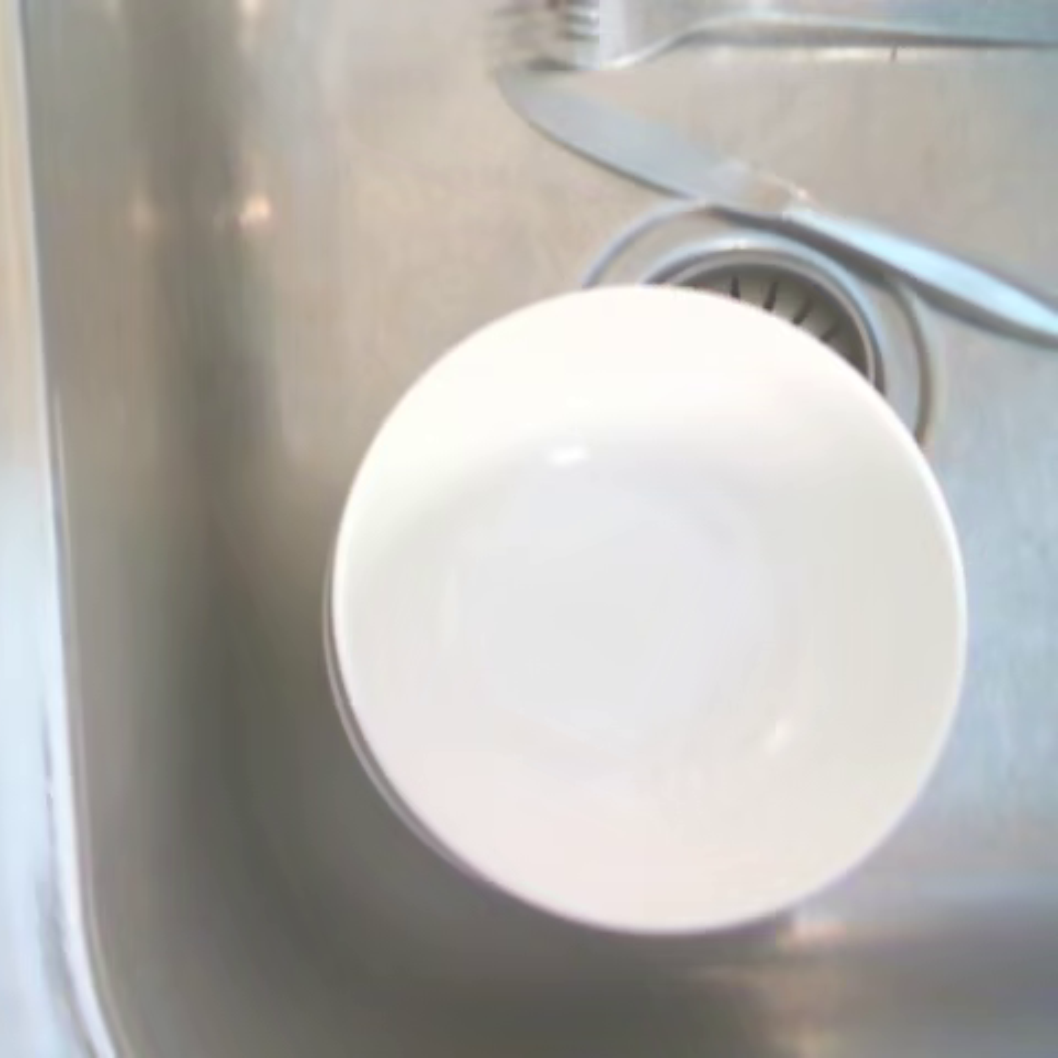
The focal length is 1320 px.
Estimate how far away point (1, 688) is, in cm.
22.7
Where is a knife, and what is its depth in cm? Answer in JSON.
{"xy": [640, 148], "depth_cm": 43.8}
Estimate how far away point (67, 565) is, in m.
0.23
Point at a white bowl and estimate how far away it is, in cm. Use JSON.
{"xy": [649, 583], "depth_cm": 34.1}
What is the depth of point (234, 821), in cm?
40.0
